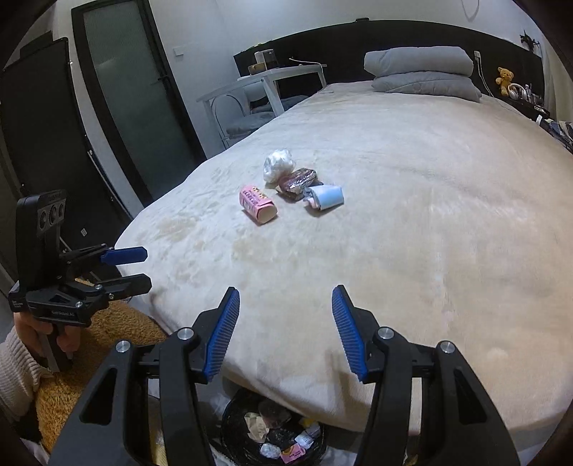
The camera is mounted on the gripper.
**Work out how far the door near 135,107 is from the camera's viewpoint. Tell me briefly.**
The door near 135,107 sits 108.8 cm from the camera.

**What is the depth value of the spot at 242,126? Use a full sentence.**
The spot at 242,126 lies at roughly 136.9 cm from the camera.

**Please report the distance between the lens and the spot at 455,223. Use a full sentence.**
Seen from the camera, the spot at 455,223 lies at a depth of 19.9 cm.

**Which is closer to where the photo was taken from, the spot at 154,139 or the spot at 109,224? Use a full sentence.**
Between the spot at 154,139 and the spot at 109,224, the lens is nearest to the spot at 109,224.

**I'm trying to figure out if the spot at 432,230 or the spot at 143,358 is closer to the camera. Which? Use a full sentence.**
Weighing the spot at 432,230 against the spot at 143,358 for camera distance, the nearer is the spot at 143,358.

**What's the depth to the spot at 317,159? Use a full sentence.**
Seen from the camera, the spot at 317,159 lies at a depth of 38.6 cm.

